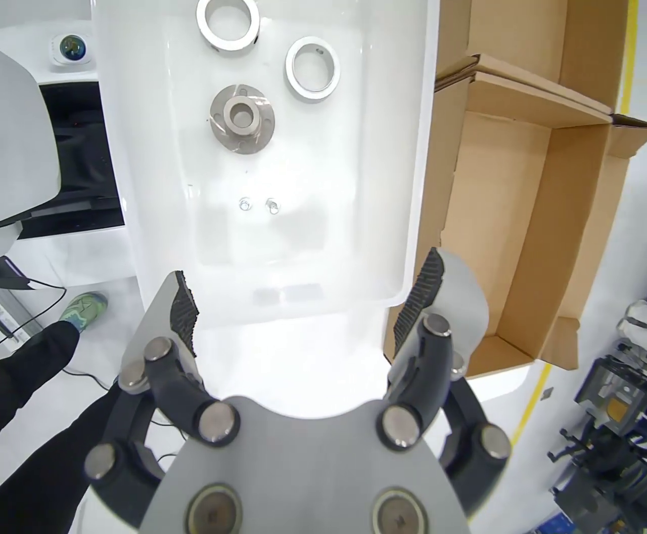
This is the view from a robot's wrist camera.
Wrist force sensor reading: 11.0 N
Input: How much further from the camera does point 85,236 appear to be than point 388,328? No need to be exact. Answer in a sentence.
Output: Point 85,236 sits 8 in further back.
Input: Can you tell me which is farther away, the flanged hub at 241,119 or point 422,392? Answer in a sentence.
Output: I think the flanged hub at 241,119.
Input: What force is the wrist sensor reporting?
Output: The wrist sensor is reporting 11.0 N.
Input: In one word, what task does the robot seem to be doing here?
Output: Picking
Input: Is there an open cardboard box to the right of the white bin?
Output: Yes, there is.
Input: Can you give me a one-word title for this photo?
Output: Gripper
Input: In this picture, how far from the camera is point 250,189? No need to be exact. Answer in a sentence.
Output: I'd estimate 9 in.
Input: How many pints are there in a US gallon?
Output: There are 8 pints in a US gallon.
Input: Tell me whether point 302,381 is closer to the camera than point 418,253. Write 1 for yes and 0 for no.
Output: 0
